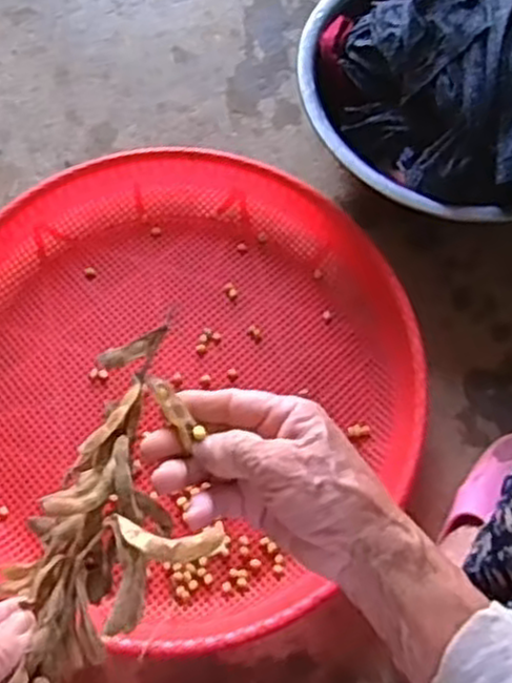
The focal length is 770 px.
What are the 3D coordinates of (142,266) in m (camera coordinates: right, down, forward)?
(-0.118, -0.079, 0.797)

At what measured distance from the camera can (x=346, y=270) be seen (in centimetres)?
80.0

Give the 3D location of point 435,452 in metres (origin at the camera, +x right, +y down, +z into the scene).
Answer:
(0.171, 0.102, 0.768)

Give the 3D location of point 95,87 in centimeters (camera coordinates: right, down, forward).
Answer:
(-19.2, -30.1, 87.9)

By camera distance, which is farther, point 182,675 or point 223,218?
point 223,218

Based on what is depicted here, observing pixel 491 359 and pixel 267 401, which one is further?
pixel 491 359

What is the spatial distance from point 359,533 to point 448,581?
45mm

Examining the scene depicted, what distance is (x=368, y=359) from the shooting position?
0.79m

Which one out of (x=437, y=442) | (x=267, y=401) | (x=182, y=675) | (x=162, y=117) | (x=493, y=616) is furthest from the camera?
(x=162, y=117)

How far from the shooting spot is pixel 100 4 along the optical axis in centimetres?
92.8

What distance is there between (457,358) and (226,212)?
28.7cm

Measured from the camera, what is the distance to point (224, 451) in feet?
1.34

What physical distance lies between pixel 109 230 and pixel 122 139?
0.398 feet

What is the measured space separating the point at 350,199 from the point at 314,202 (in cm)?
8.0

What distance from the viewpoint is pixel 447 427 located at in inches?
30.65

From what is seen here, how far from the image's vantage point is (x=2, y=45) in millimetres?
887

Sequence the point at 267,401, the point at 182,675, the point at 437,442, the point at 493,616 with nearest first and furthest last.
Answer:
1. the point at 493,616
2. the point at 267,401
3. the point at 182,675
4. the point at 437,442

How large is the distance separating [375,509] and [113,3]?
2.567 feet

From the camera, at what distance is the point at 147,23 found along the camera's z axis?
36.30 inches

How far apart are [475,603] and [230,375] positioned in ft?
1.37

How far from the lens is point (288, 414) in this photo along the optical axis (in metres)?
0.42

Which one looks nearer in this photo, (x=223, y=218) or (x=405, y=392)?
(x=405, y=392)

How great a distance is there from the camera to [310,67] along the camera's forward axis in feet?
2.58
